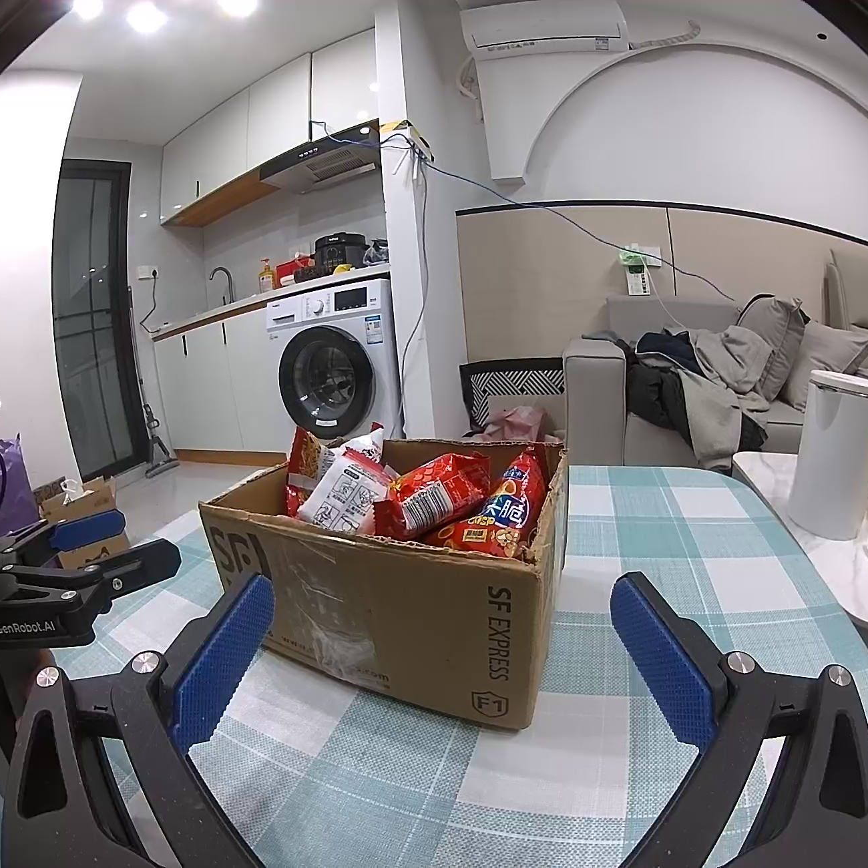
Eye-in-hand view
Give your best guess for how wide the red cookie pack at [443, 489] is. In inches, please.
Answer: ~1.3 in
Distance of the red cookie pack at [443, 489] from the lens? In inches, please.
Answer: ~9.2 in
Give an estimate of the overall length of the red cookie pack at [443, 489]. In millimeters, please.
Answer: ~74 mm
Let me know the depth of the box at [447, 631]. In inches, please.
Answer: ~6.8 in
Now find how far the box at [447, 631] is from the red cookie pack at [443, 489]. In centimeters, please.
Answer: ~8.5 cm
